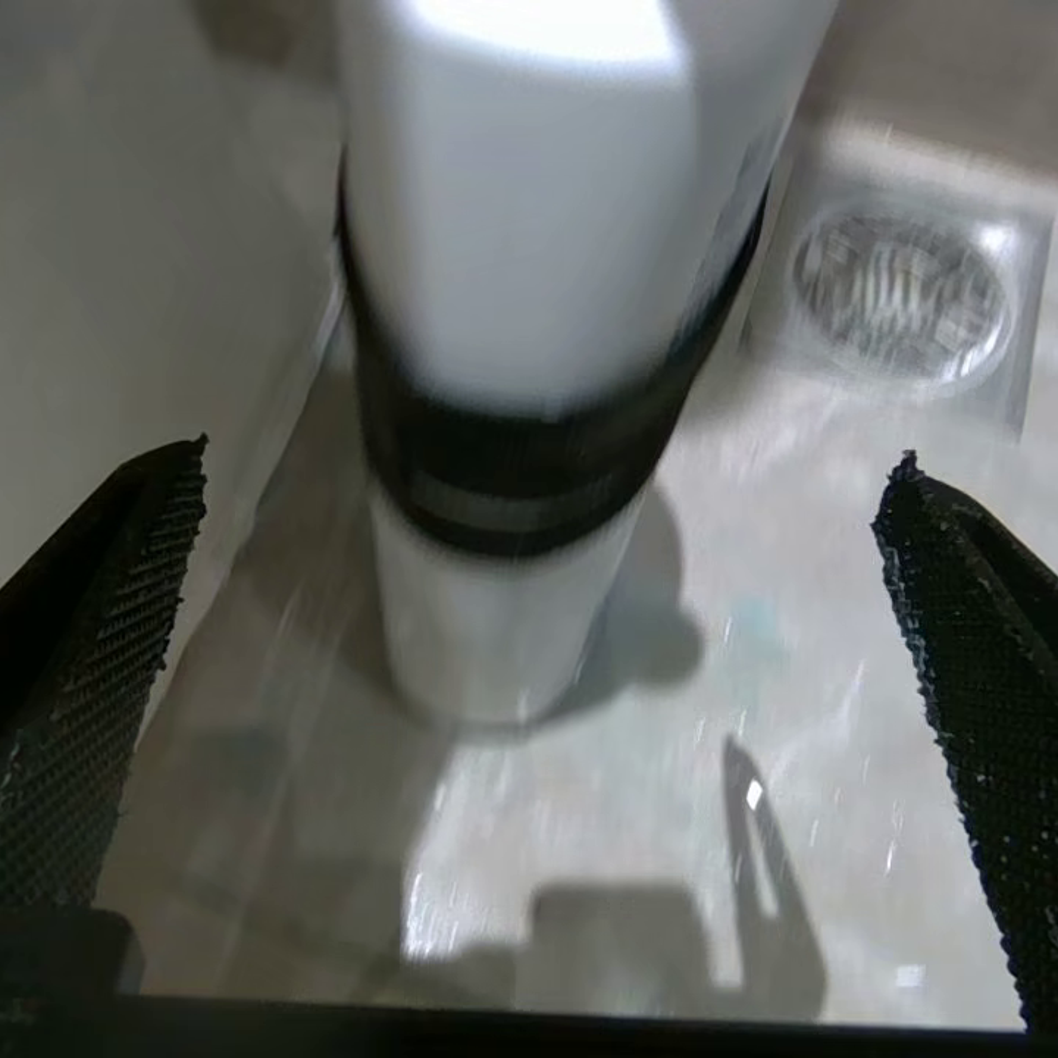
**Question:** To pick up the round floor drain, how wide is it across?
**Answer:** 8.0 cm

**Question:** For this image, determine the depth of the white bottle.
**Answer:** 9.2 cm

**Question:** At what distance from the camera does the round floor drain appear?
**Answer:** 37.9 cm

